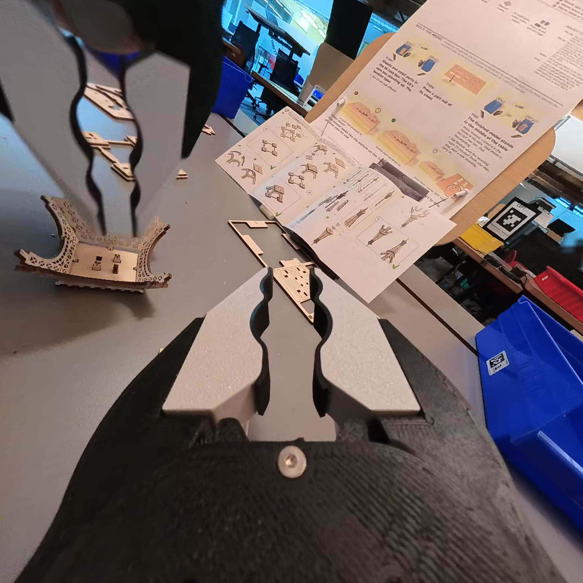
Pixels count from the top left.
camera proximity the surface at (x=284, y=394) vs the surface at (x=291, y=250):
The surface at (x=284, y=394)
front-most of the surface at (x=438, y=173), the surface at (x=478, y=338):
The surface at (x=438, y=173)
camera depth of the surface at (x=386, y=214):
34.7 centimeters
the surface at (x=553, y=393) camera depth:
23.9 centimeters
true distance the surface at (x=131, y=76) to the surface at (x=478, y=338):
56.9 centimeters
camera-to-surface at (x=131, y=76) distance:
10.5 centimeters
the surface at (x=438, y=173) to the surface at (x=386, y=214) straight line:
12.3 centimeters
